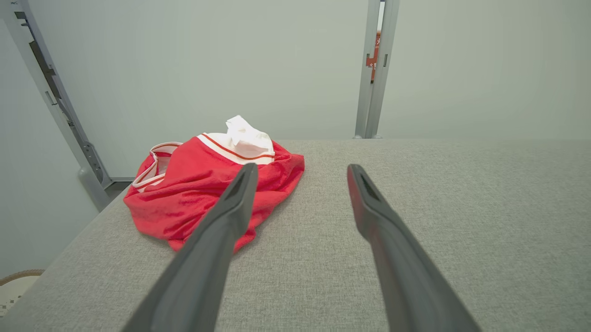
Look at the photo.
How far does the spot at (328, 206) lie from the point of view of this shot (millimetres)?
Maybe 280 millimetres.
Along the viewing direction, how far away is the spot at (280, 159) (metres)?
Depth: 0.309 metres.
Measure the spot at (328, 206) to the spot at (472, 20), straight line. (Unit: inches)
They're about 27.9 inches apart.
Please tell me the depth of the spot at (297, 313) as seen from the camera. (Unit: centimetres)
Depth: 18.3 centimetres.
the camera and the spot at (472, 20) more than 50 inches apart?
no
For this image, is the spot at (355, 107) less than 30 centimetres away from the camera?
no
